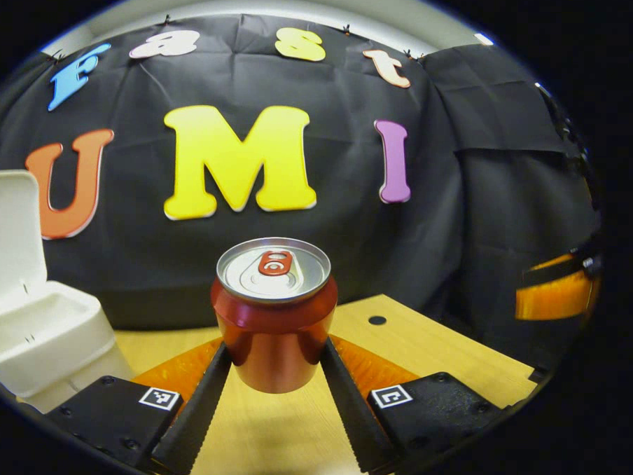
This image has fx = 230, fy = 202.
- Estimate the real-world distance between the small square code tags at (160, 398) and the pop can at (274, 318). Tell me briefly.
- 6.4 cm or so.
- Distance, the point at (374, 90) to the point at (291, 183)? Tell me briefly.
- About 45.1 cm.
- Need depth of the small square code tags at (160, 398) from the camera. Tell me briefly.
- About 4.8 cm.
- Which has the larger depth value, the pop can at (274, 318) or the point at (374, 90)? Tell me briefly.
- the point at (374, 90)
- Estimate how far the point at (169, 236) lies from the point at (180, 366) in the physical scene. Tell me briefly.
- 40.8 cm or so.
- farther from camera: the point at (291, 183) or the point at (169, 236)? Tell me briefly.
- The point at (291, 183) is further away.
